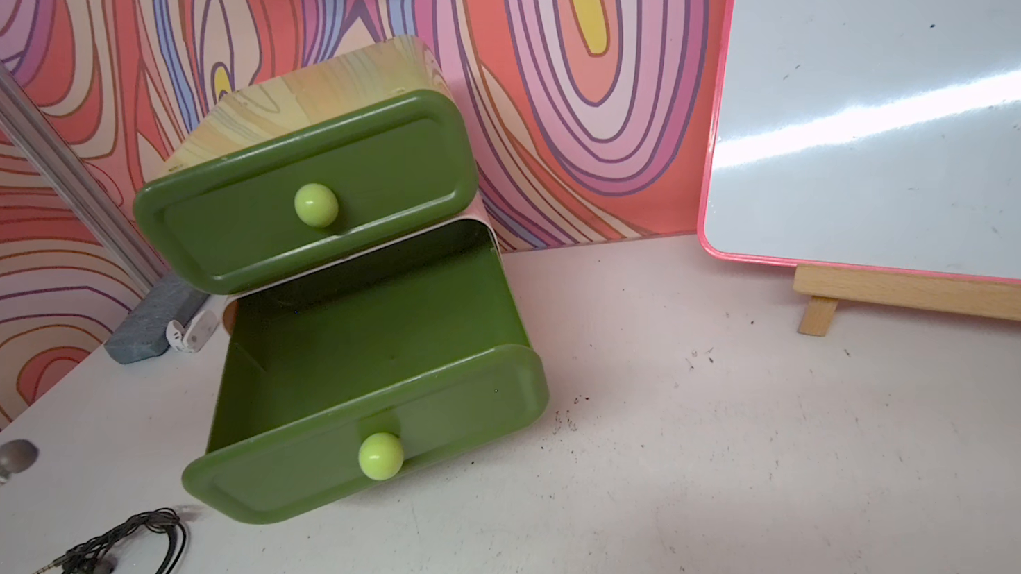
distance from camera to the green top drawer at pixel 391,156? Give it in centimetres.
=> 30 centimetres
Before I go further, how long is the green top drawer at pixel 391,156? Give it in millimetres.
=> 202 millimetres
